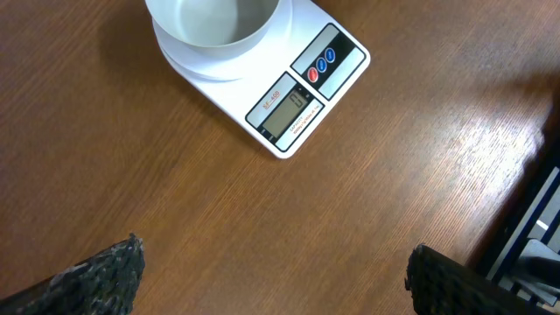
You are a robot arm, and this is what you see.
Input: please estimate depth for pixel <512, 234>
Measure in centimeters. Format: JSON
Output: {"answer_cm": 28.9}
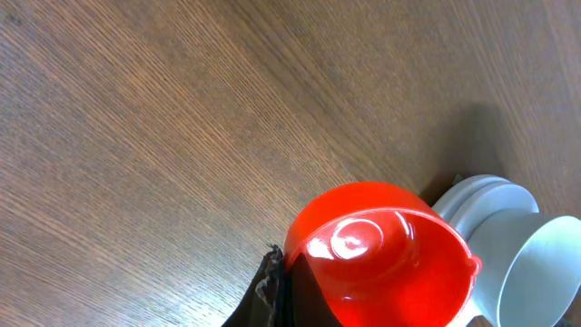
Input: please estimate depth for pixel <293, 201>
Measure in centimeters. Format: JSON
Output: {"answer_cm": 23.8}
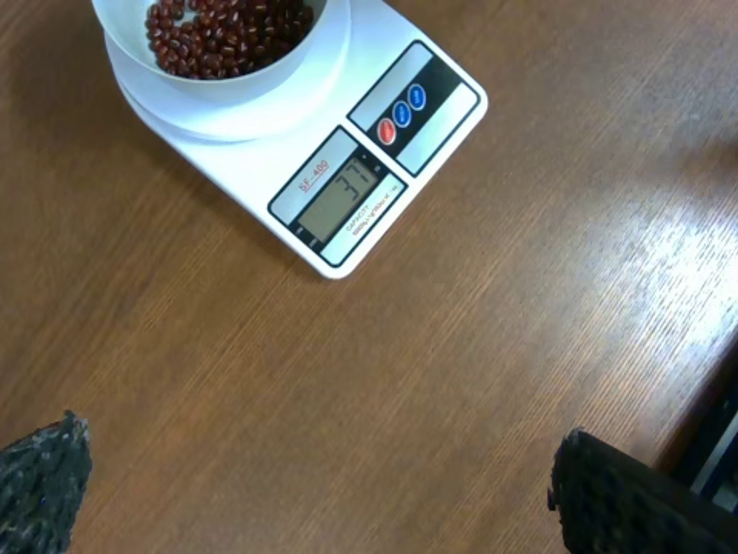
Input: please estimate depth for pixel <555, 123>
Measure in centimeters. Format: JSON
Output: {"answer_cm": 33.5}
